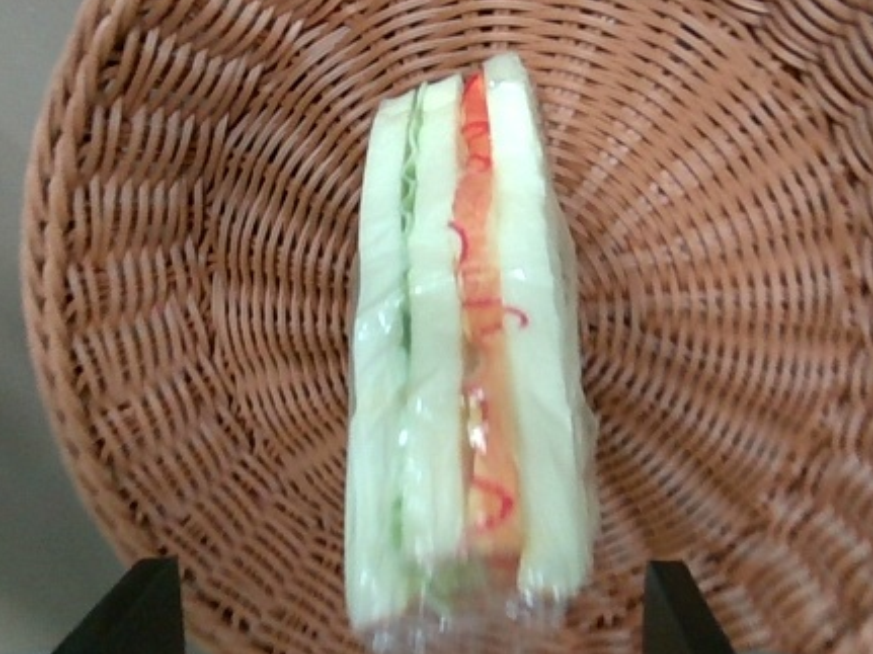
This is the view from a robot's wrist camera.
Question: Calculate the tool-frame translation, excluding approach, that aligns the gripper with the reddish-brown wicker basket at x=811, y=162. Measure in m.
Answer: right: 0.113 m and up: 0.086 m

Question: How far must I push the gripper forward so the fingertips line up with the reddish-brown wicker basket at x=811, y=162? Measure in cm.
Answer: 8.8 cm

